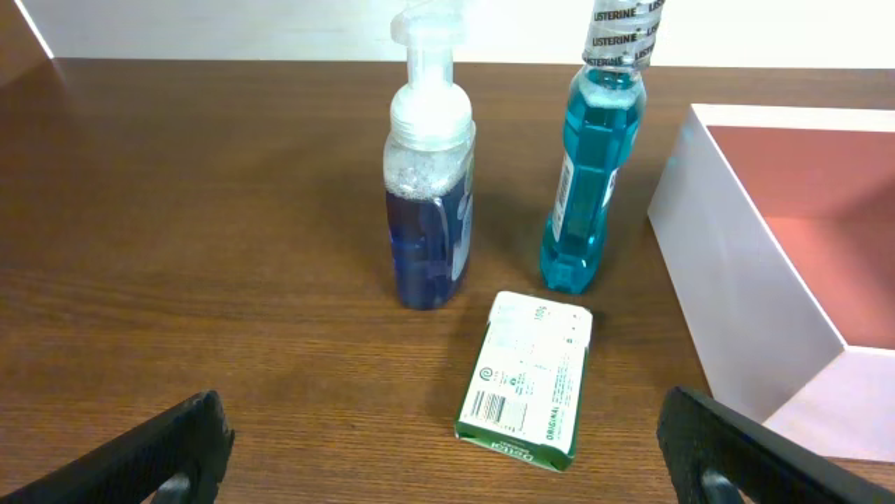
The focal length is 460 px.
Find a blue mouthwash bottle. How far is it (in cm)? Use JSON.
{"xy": [595, 167], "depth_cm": 23.8}
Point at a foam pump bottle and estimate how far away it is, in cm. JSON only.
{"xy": [430, 182], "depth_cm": 22.9}
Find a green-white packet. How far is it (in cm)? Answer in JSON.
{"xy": [527, 374], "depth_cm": 23.5}
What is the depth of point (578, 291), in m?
0.302
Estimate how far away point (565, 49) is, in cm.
56.6
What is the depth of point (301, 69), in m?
0.564
